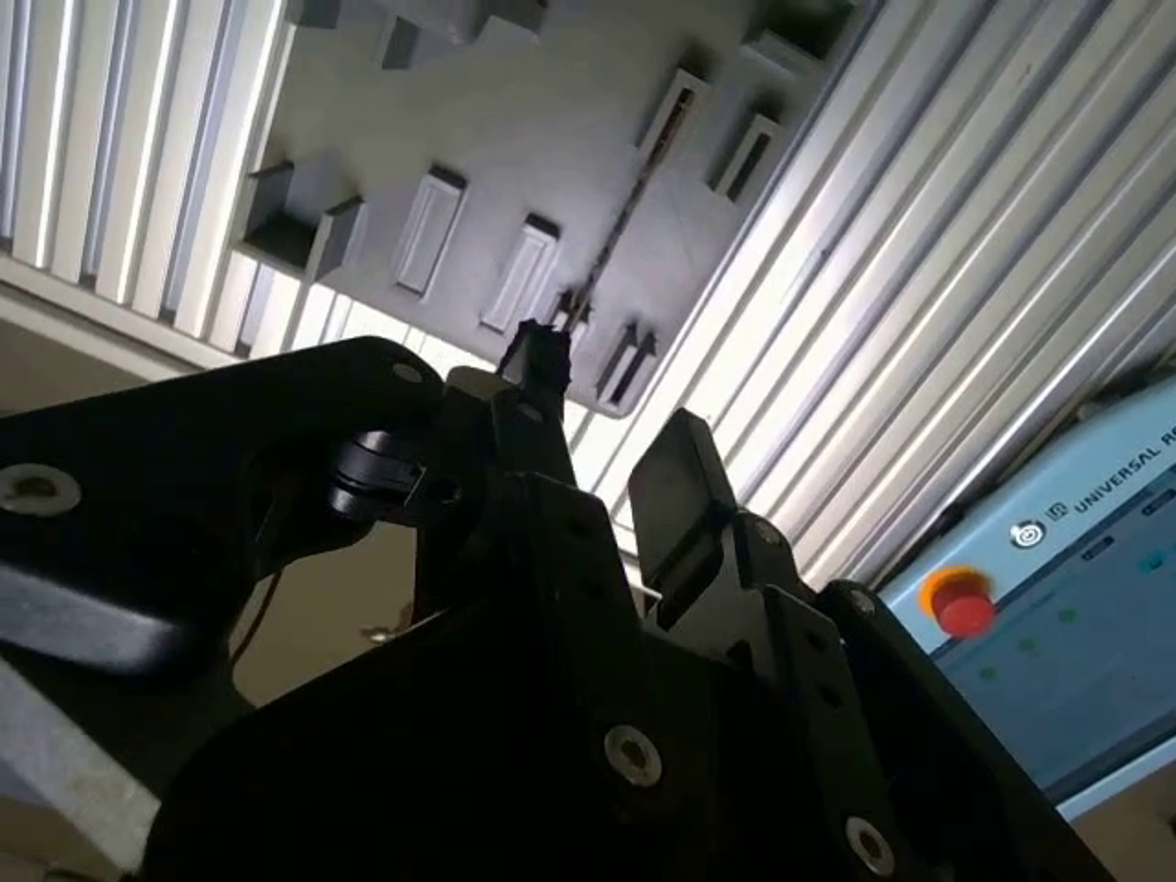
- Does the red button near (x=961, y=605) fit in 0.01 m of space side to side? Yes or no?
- no
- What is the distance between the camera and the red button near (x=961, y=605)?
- The depth of the red button near (x=961, y=605) is 371 mm.
